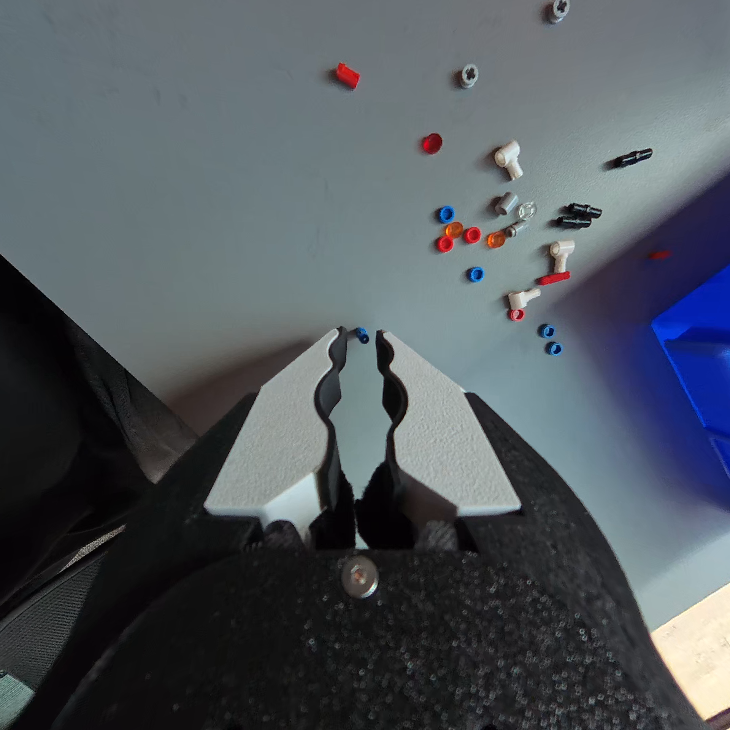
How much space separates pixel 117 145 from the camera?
0.135m

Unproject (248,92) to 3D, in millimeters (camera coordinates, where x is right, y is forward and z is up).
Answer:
(-51, 135, 120)

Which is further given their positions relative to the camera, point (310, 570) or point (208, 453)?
point (208, 453)

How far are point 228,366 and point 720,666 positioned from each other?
2.597 meters

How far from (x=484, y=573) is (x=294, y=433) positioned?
52 mm

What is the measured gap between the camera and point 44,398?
0.217 metres

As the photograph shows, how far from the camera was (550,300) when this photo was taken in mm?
170

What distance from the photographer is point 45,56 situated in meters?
0.126

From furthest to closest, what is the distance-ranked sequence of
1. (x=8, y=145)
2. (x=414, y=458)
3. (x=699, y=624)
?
(x=699, y=624) → (x=8, y=145) → (x=414, y=458)

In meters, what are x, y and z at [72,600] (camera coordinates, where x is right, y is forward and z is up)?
(-0.224, 0.235, -0.181)

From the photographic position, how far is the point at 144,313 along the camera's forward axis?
153mm

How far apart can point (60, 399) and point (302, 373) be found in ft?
0.792

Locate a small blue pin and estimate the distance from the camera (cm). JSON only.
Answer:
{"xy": [362, 335], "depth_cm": 16.0}

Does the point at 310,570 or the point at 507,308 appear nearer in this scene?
the point at 310,570

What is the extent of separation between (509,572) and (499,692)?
0.049ft

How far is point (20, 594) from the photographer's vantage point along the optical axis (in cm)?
22.5

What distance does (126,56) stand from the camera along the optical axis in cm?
12.8

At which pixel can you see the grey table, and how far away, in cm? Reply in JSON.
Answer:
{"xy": [197, 178], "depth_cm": 14.1}

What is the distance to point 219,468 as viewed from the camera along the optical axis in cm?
7.2
